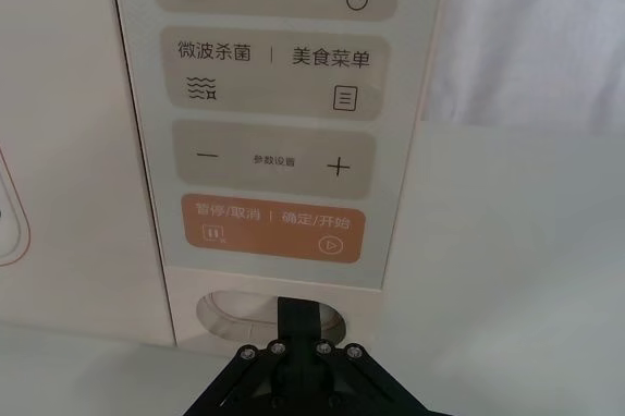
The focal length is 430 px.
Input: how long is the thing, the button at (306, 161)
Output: 5.8 cm
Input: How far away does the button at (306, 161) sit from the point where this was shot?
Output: 12.4 cm
